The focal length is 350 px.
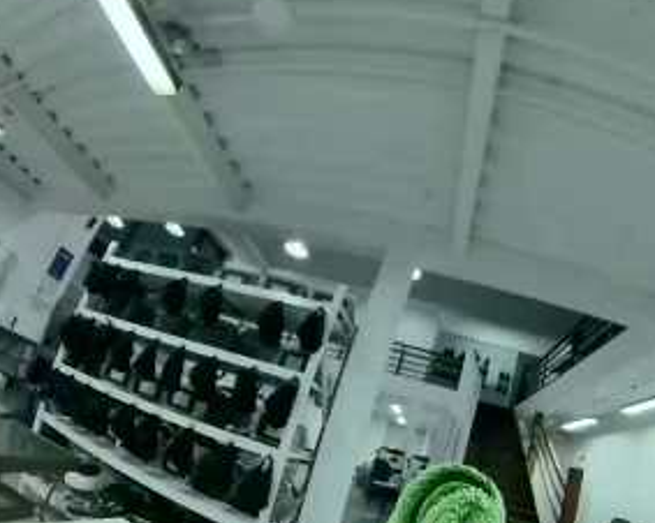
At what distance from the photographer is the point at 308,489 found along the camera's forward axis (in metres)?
1.904

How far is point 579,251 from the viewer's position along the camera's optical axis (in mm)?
2123

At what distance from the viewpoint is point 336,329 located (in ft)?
7.545

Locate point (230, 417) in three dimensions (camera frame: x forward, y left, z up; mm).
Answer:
(1976, 613, -877)

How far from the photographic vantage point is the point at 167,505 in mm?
1959

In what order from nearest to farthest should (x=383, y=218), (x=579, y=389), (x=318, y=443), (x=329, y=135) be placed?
(x=318, y=443) → (x=329, y=135) → (x=383, y=218) → (x=579, y=389)

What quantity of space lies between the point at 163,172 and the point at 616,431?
672.1cm

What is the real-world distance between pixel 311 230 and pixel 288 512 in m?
2.103

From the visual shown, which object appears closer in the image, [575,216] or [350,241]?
[575,216]

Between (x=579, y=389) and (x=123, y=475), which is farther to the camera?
(x=579, y=389)

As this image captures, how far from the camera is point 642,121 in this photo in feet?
4.168

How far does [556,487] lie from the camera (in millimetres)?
3308

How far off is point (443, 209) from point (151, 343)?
2.145 metres

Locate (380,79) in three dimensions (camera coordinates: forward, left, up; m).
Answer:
(1.909, -0.238, 0.990)

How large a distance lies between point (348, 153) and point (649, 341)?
10.544 ft

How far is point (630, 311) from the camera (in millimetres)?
1980

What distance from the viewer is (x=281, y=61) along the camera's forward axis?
6.784 feet

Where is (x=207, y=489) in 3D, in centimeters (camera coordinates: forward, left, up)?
(177.0, 77.2, -123.1)

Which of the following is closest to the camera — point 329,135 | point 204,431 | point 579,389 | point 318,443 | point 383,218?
point 204,431

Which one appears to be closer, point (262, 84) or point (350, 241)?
point (262, 84)

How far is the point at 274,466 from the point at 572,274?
2.454 meters

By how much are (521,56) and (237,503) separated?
2654 mm

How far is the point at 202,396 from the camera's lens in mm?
1927
